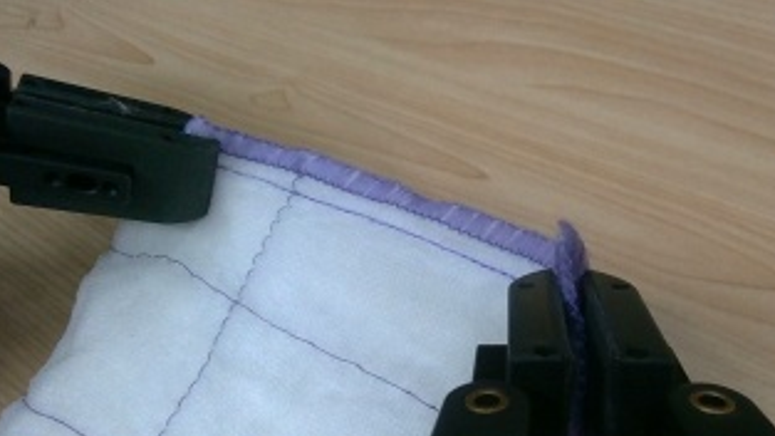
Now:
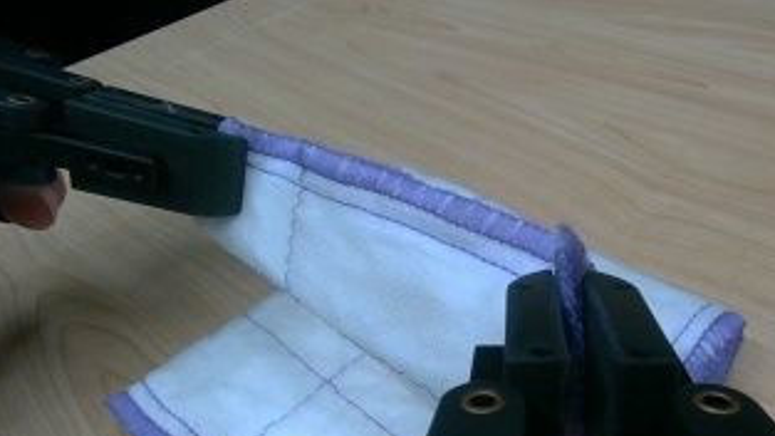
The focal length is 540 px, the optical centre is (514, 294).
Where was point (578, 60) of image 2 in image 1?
[310, 126]
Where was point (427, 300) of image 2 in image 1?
moved
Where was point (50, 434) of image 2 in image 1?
out of view
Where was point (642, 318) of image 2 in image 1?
on the gripper
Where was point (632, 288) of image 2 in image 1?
on the gripper
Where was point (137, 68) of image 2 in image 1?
out of view
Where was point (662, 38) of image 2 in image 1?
[440, 69]
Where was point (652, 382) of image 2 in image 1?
on the gripper
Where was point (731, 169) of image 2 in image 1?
hidden
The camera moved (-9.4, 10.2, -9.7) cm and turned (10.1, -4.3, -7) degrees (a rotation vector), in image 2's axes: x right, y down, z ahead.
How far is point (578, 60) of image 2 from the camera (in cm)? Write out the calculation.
In image 1: (310, 126)
Lens distortion: small
Corrected for the turn = (310, 126) rotated by (-10.1, 4.3, 7) degrees = (377, 209)
Disparity in x = 377 - 578 = -201 px
Pixels from centre = 377 - 514 = -137 px
Depth = (focal length · move right - pixels from centre · move ahead) / disparity = (540 · (-9.4) - (-137) · (-9.7)) / (-201) = (-5076 - 1328.9) / (-201) = -6404.9 / (-201) = 31.9 cm
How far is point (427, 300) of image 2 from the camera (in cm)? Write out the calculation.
In image 1: it moved, so can't triangulate
Depth by eye ≈ 10.7 cm
